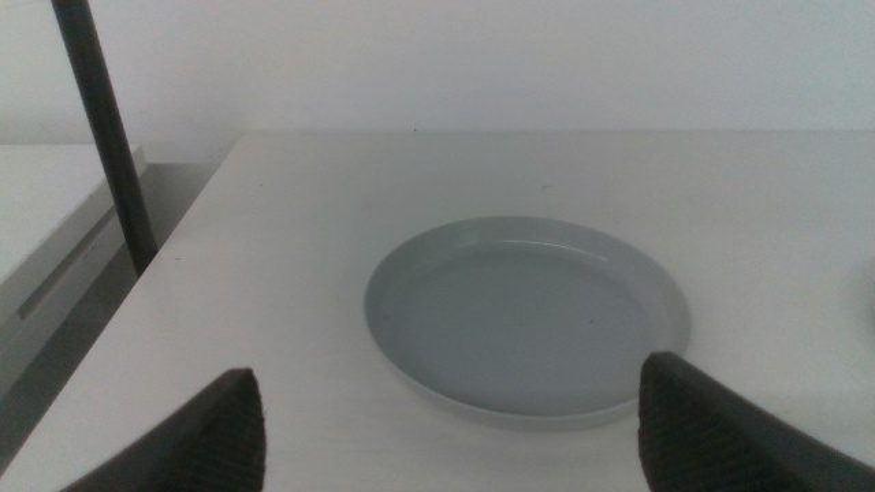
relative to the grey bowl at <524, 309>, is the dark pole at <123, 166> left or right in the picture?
Left

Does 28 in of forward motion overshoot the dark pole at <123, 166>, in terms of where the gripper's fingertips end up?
Yes

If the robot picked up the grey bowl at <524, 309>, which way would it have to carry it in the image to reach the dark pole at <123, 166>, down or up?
Up

